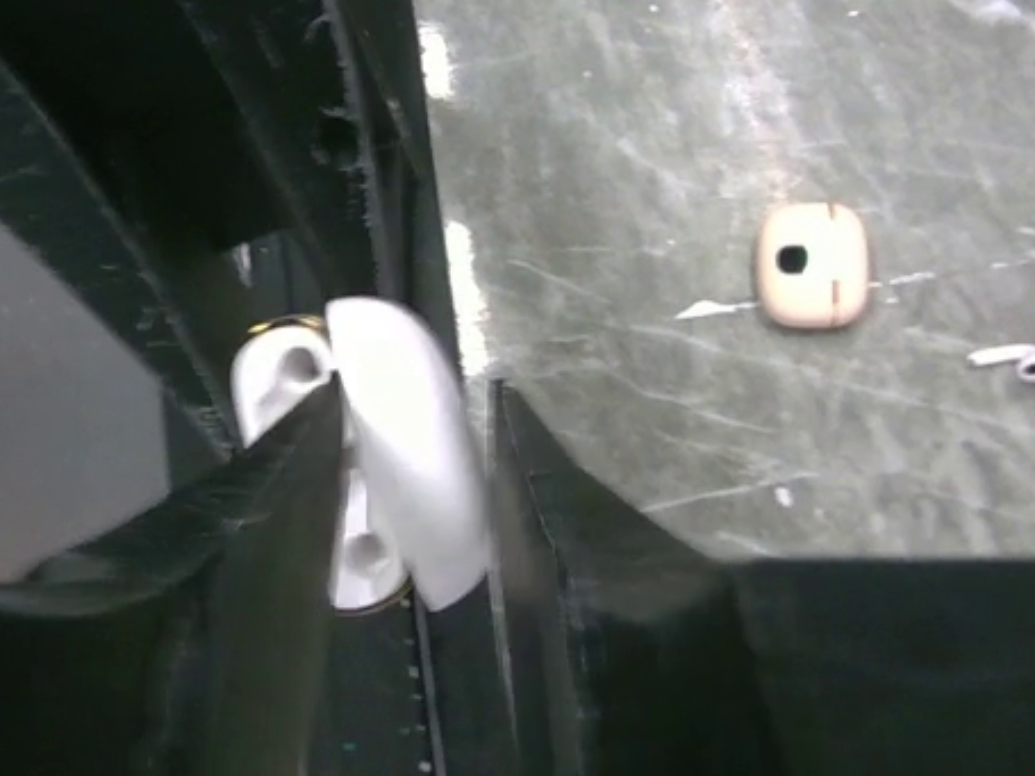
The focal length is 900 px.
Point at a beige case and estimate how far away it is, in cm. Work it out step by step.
Pixel: (810, 267)
Edges: (812, 203), (812, 328)
Span in the image = 328 - 203 = 125 px
Real span ≈ 5.3 cm
Distance from the camera = focal length × real span / span in the image = 900 × 5.3 / 125 = 38.2 cm
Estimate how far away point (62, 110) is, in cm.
14.5
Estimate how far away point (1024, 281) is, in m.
0.373
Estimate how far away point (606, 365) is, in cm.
41.1
